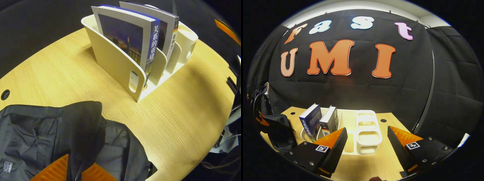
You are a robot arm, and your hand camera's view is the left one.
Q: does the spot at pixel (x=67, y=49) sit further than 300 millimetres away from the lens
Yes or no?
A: Yes.
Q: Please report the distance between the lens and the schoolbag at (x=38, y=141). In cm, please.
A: 22.4
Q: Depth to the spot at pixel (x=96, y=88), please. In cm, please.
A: 38.2
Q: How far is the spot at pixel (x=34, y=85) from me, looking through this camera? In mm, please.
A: 385
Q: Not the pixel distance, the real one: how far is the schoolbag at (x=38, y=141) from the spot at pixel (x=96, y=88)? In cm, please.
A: 24.0
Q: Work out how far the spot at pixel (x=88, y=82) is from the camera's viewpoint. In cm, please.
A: 39.5
